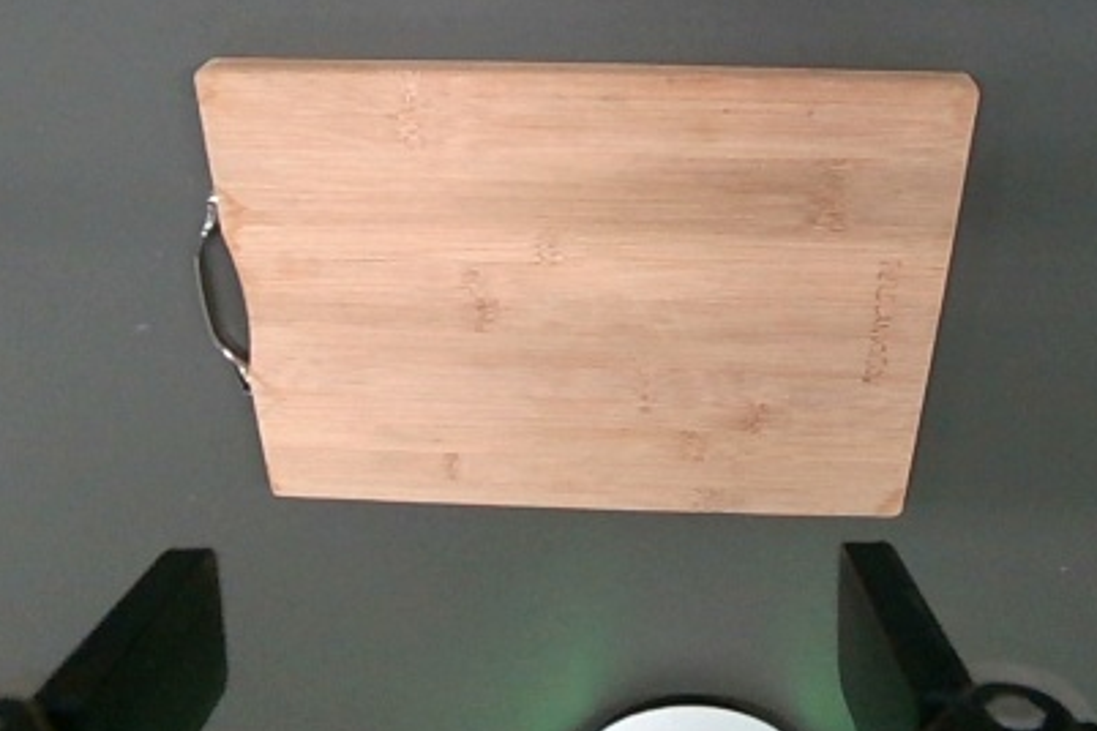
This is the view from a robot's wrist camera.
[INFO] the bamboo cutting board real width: 323 mm
